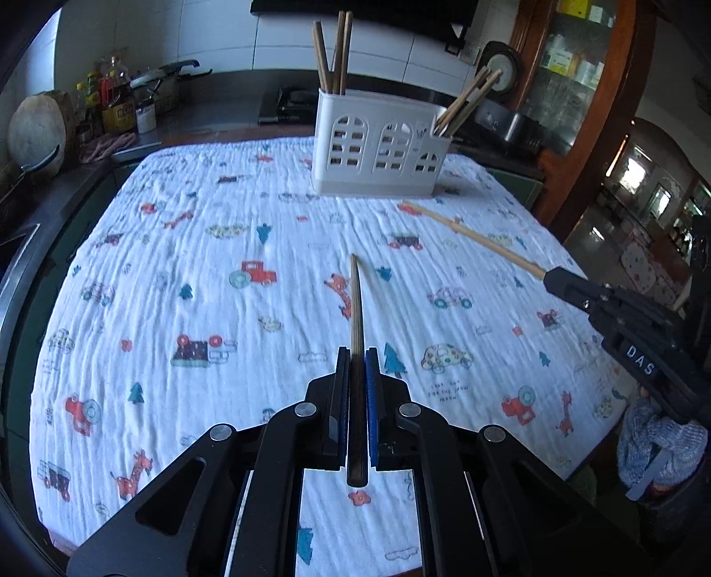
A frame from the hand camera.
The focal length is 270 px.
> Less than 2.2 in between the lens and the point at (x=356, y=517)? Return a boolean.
false
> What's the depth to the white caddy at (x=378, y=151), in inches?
12.9 in
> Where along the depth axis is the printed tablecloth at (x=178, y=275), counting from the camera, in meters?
0.230 m
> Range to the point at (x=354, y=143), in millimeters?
312 mm
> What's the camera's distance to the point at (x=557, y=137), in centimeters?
85.9 cm
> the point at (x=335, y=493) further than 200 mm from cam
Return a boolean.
false
